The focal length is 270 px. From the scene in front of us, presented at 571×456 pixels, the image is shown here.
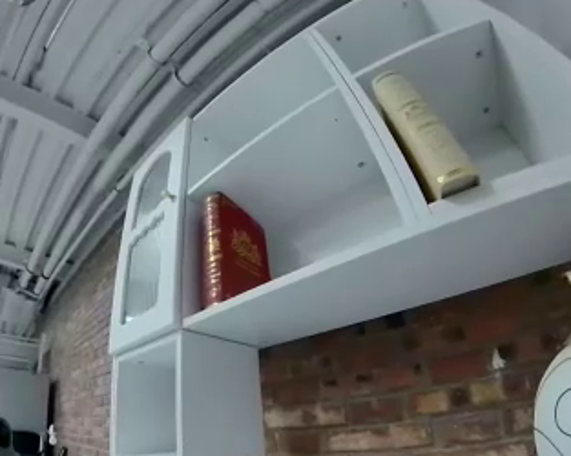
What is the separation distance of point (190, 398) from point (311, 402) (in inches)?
11.69

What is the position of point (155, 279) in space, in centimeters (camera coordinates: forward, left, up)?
(54.9, 27.8, -10.1)

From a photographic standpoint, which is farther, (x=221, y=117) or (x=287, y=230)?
(x=221, y=117)

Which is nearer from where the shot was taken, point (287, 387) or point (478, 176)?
point (478, 176)

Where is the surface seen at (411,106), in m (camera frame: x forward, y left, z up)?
(0.356, -0.159, 0.160)

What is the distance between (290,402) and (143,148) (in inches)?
65.14

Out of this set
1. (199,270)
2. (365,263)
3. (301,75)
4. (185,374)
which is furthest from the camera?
(301,75)

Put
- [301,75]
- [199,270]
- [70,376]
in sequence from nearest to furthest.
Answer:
[199,270] → [301,75] → [70,376]

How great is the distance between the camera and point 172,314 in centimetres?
44.4

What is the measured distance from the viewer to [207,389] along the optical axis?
0.42 meters

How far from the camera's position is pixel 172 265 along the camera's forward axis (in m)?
0.51

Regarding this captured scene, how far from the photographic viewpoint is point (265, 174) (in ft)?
2.05

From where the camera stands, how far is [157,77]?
5.304 feet

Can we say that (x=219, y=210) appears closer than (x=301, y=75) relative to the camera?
Yes

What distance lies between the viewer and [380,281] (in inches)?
15.13

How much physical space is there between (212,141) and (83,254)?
2298mm

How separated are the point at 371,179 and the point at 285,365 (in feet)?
1.61

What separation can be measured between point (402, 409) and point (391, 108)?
0.51 metres

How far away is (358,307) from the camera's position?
0.45 m

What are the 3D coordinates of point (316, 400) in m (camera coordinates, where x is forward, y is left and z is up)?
(0.537, -0.080, -0.378)

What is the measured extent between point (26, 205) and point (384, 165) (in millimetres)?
3061

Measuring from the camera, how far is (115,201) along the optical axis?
1.88m

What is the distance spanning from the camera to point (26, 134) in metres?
1.61
